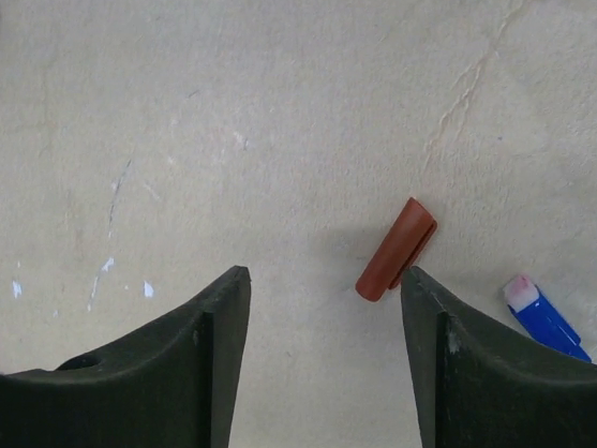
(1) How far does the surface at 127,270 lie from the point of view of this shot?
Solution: 21.2 centimeters.
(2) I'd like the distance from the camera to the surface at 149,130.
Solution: 19.5 centimeters.
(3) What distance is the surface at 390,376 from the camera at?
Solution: 19.0 centimeters.
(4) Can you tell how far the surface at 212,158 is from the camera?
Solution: 19.0 centimeters.
